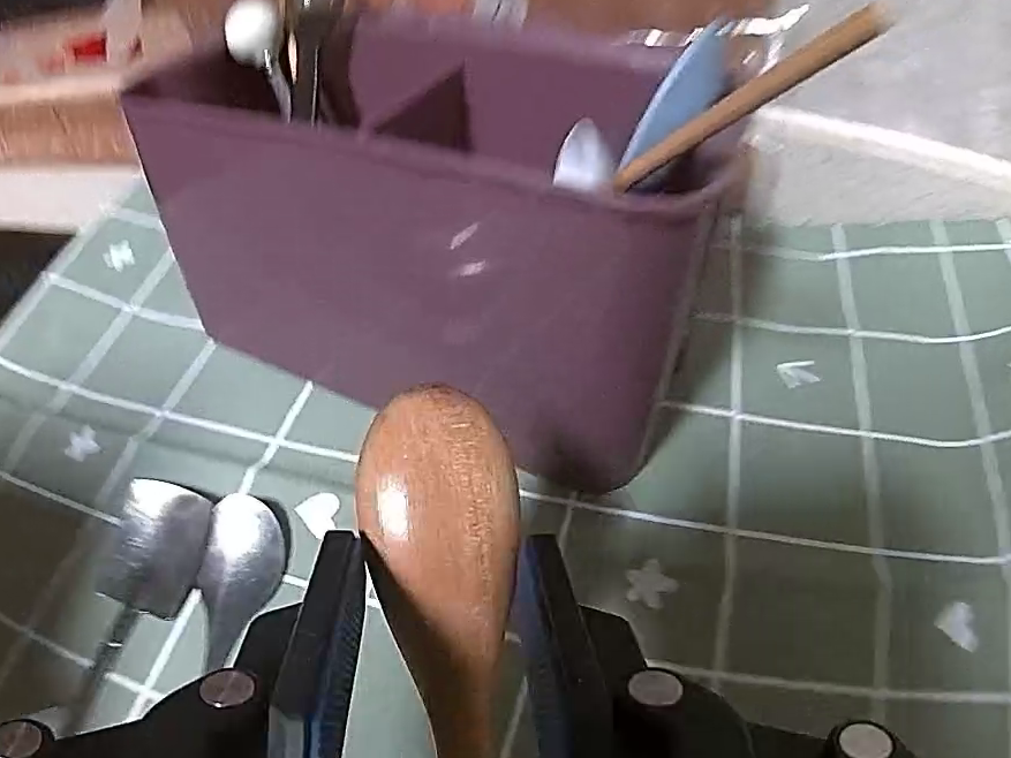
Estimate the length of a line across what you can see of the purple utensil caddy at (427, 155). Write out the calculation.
Real span ≈ 13.3 cm
Edges: (342, 393), (475, 22)
Span in pixels = √((475 − 342)² + (393 − 22)²) = 394 px
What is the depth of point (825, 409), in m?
0.23
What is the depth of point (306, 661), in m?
0.08
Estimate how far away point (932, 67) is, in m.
0.23
